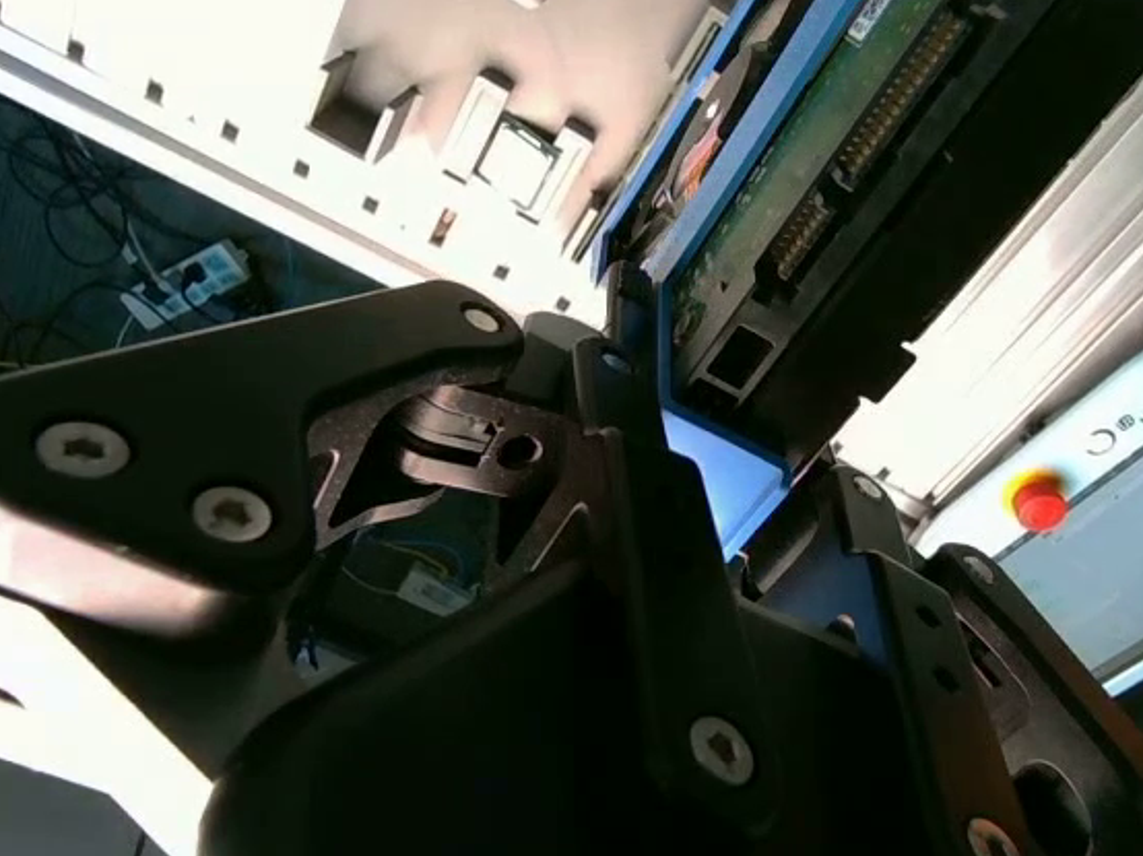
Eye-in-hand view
Jaw opening for the red stop button? Use millimeters. 29 millimetres wide.
Tell me the distance between the camera and the red stop button. Use millimeters. Looks like 481 millimetres.
